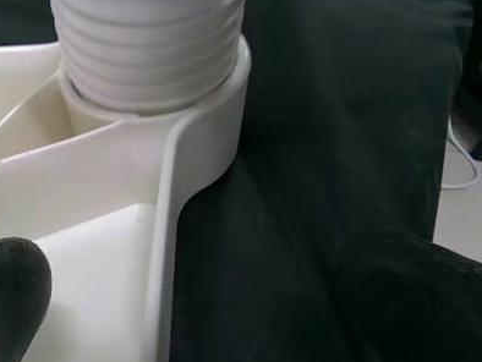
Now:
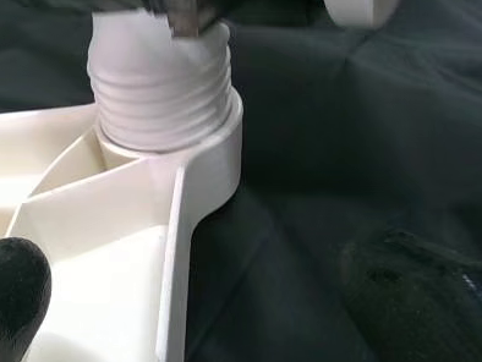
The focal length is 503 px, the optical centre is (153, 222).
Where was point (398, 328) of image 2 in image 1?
on the gripper
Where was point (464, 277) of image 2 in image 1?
on the gripper
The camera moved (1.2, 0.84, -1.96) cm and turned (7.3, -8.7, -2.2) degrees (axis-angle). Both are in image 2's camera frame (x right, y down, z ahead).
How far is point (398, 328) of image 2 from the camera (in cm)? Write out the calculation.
Match in image 1: it moves with the camera, so can't triangulate
Depth ≈ 7.9 cm
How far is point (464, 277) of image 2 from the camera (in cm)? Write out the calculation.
Match in image 1: it moves with the camera, so can't triangulate
Depth ≈ 7.2 cm
